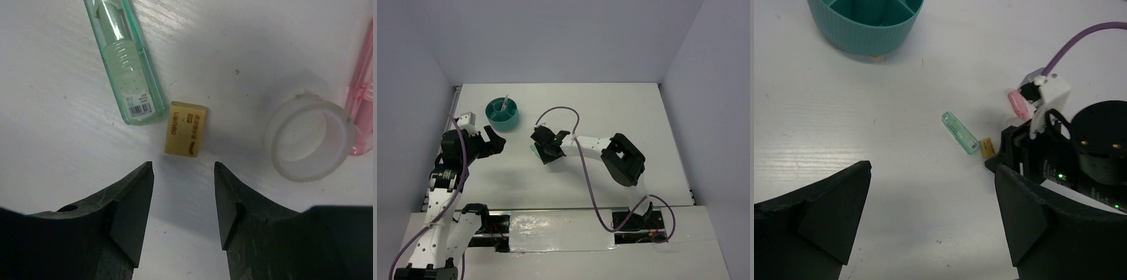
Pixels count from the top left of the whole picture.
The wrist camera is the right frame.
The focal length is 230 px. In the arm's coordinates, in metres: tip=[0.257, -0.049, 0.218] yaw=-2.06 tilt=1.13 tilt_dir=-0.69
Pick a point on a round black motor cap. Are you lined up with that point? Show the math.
Round black motor cap: pixel (1104, 137)
Spot straight below the gripper: (881, 179)
Offset right in the image: about 0.141 m
Offset up in the image: about 0.029 m
Image right, in the arm's axes = (cos(yaw), sin(yaw)) = (cos(-2.06), sin(-2.06)) = (-0.470, -0.883)
Image up, in the arm's axes = (-sin(yaw), cos(yaw)) = (0.883, -0.470)
Move = offset right * image right + offset up * image up = 0.141 * (-0.470, -0.883) + 0.029 * (0.883, -0.470) = (-0.041, -0.138) m
Goal = tip + move = (0.257, -0.049) + (-0.041, -0.138) = (0.216, -0.187) m
Length of the move = sqrt((-0.041)^2 + (-0.138)^2) = 0.144 m
Lined up (within 0.02 m)? 0.144 >= 0.02, so no
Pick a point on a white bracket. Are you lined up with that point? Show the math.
White bracket: pixel (1051, 93)
Spot straight below the gripper: (881, 179)
Offset right in the image: about 0.155 m
Offset up in the image: about 0.093 m
Image right, in the arm's axes = (cos(yaw), sin(yaw)) = (cos(-2.06), sin(-2.06)) = (-0.470, -0.883)
Image up, in the arm's axes = (-sin(yaw), cos(yaw)) = (0.883, -0.470)
Move = offset right * image right + offset up * image up = 0.155 * (-0.470, -0.883) + 0.093 * (0.883, -0.470) = (0.009, -0.181) m
Goal = tip + move = (0.257, -0.049) + (0.009, -0.181) = (0.266, -0.230) m
Length of the move = sqrt(0.009^2 + (-0.181)^2) = 0.181 m
Lined up (within 0.02 m)? 0.181 >= 0.02, so no
